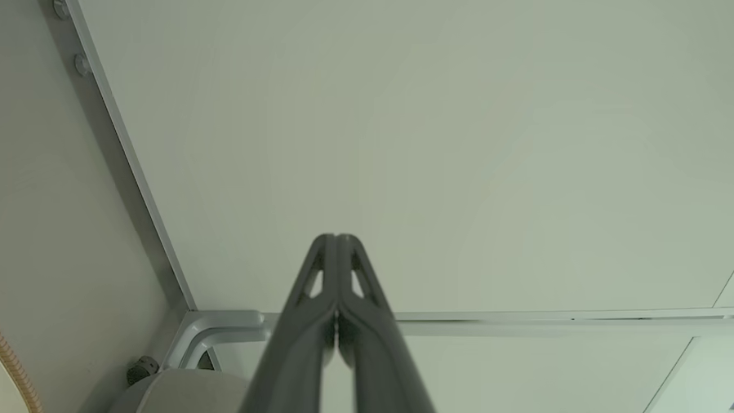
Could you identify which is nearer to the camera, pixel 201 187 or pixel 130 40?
pixel 130 40

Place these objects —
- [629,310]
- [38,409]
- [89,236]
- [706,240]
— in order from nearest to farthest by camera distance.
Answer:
[38,409], [89,236], [706,240], [629,310]

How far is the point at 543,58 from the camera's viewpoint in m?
0.590

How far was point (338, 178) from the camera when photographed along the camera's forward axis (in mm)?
705

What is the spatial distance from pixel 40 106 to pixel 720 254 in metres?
1.199

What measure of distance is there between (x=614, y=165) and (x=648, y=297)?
0.348 metres

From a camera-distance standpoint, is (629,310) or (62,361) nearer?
(62,361)

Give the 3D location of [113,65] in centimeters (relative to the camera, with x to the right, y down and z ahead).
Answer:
(-39.7, -22.4, 59.5)

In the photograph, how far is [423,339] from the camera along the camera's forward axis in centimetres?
94.0

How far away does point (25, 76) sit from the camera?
1.748 feet

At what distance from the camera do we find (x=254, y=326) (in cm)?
89.8

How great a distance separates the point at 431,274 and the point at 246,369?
1.882 feet

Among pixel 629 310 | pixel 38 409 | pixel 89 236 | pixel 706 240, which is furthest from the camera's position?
pixel 629 310

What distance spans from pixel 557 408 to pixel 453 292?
507 millimetres

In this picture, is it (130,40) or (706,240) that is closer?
(130,40)

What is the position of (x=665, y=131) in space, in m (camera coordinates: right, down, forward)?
(0.452, -0.113, 0.647)

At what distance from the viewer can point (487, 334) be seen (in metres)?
0.907

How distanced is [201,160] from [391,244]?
387 mm

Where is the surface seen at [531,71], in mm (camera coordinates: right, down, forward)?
(233, -192, 599)

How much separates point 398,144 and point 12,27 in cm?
59.7

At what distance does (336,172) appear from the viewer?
699 millimetres

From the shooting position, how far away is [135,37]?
1.880ft

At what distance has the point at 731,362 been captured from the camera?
92.7cm
